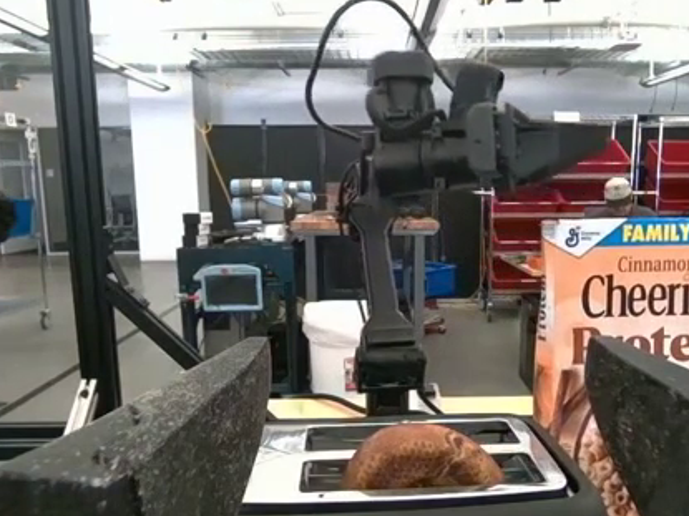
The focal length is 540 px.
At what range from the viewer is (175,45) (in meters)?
4.660

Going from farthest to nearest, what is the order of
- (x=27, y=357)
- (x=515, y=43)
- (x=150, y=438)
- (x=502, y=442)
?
1. (x=515, y=43)
2. (x=27, y=357)
3. (x=502, y=442)
4. (x=150, y=438)

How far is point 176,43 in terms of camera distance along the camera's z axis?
15.275 feet

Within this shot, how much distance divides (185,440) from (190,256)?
253.2 centimetres

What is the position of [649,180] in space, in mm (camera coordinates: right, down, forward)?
(2084, -532, 3548)

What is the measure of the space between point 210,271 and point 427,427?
2245mm

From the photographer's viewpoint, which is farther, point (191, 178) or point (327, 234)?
point (191, 178)

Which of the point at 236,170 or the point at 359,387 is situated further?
the point at 236,170

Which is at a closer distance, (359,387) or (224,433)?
(224,433)

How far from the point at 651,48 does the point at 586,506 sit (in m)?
5.044

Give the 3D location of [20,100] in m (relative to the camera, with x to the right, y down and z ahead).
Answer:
(-2.779, -1.355, 4.778)

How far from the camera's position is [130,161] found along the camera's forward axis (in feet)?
16.049

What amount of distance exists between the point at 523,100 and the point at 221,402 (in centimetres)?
508.7

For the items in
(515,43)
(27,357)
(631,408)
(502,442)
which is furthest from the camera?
(515,43)

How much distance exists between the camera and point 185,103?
4798mm

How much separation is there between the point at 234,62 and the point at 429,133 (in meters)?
4.611

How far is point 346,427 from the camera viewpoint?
1.168 feet

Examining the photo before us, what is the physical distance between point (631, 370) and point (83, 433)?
8.3cm

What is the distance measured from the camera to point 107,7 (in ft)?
13.691

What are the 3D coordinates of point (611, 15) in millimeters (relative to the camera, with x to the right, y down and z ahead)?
(2102, -1906, 4115)

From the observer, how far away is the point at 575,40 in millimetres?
4316

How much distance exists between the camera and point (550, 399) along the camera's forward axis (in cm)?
48.8

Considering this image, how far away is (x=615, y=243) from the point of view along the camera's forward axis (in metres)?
0.464
